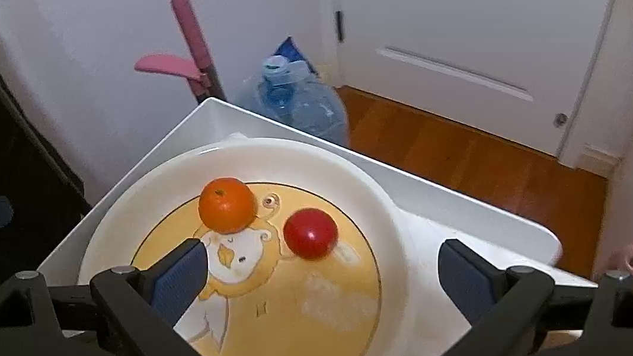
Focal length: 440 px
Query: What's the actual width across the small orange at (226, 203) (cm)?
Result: Approximately 3.6 cm
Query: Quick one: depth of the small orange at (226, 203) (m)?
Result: Approximately 0.267 m
